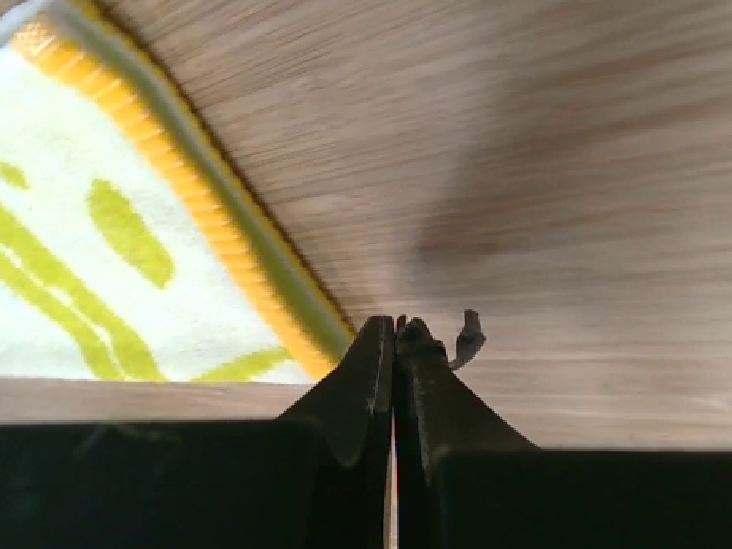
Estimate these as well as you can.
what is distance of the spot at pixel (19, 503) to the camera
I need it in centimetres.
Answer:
About 3.4cm.
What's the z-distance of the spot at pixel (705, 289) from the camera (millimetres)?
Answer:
Its depth is about 118mm.
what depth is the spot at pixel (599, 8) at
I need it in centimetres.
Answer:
Somewhere near 9.2cm.
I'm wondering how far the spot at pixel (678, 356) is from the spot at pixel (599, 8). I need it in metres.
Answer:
It's about 0.079m.
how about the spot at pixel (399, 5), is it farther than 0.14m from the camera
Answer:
no
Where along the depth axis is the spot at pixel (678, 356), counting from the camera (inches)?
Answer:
It's roughly 5.2in from the lens.
